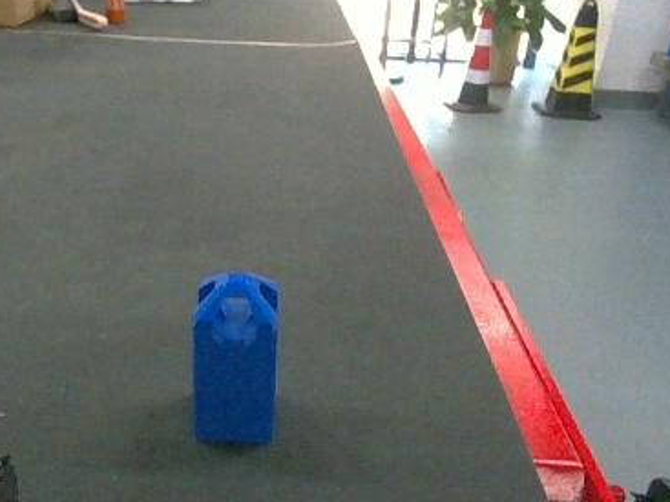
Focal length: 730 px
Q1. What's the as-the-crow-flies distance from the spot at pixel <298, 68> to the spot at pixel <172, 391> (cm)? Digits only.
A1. 95

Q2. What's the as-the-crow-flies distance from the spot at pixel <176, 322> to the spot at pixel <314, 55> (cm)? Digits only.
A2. 99

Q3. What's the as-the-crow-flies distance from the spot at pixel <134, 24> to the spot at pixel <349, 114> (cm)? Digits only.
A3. 79

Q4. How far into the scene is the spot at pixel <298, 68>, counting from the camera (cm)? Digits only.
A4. 131

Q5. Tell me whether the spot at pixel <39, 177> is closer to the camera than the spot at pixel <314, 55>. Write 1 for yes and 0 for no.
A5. 1

